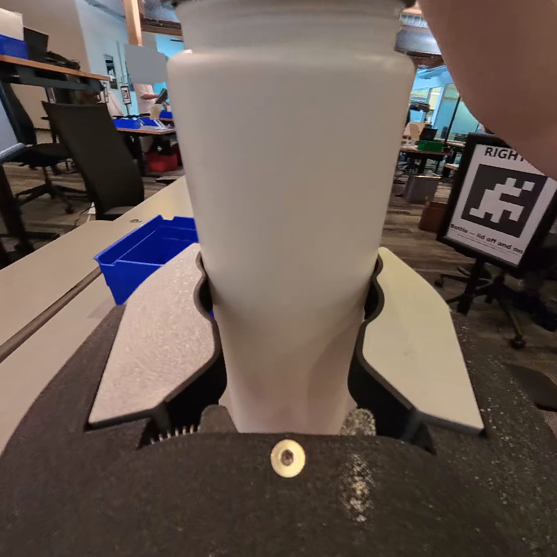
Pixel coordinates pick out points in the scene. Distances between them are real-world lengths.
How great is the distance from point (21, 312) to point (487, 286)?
2.08 meters

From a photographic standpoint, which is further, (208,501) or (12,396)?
(12,396)

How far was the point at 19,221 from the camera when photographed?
869 mm

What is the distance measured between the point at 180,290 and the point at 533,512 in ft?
0.32

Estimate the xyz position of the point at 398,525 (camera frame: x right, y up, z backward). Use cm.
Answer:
(1.8, -3.7, -4.4)

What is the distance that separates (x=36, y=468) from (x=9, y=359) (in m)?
0.45

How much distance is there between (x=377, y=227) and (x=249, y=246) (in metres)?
0.04

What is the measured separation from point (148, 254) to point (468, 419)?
1.932 feet

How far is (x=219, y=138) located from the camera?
0.07 metres

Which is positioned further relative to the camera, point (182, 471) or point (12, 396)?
point (12, 396)

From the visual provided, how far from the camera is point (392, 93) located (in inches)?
2.49

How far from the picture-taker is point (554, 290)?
165.8cm

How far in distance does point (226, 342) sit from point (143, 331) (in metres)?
0.04

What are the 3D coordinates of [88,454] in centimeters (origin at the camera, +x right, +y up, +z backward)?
(-3.6, -3.3, -5.6)

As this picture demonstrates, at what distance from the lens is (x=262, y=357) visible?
10.9cm

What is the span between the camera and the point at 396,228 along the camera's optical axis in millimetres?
3033

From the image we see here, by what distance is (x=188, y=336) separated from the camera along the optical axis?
8.0 centimetres

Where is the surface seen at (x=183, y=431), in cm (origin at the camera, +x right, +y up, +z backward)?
(-2.3, -3.7, -7.2)

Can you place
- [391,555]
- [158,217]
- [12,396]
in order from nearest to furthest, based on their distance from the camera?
[391,555] < [12,396] < [158,217]

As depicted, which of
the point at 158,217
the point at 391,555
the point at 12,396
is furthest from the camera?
the point at 158,217

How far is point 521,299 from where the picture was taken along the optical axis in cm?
179.7

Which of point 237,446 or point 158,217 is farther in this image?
point 158,217

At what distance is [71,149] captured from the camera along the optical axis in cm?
111.5
